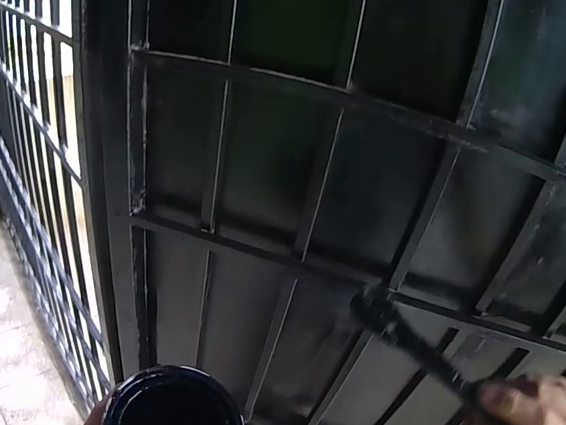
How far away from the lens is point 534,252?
40.6 centimetres

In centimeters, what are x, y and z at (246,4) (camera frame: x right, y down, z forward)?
(-2.6, -18.7, 33.7)

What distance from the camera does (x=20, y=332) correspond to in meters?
1.459

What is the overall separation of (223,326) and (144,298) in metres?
0.128

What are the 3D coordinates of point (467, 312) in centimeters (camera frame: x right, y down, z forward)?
(23.0, 11.8, 45.9)

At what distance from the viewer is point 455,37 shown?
1.046 feet

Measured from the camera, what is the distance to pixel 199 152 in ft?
1.405

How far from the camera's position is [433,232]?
43.6 cm

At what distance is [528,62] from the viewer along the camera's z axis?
30.9cm

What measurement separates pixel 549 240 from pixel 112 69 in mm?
505

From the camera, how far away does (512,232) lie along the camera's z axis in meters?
0.408

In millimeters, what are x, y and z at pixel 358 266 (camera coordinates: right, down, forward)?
(90, 63, 480)

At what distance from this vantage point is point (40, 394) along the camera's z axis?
4.200ft

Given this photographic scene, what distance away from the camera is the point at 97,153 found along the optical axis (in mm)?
446
